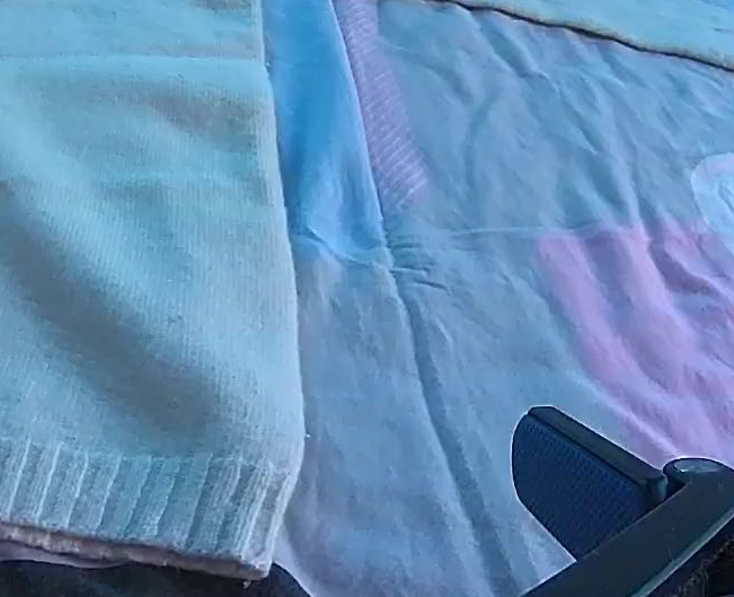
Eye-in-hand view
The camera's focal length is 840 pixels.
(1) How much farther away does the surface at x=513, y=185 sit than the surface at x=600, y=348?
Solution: 68 mm.
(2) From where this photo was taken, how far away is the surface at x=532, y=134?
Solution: 399 mm.
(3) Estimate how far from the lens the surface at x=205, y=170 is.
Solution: 337 mm.
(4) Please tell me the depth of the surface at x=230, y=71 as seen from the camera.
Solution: 395 mm.
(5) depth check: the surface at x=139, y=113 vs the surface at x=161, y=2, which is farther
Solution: The surface at x=161, y=2.
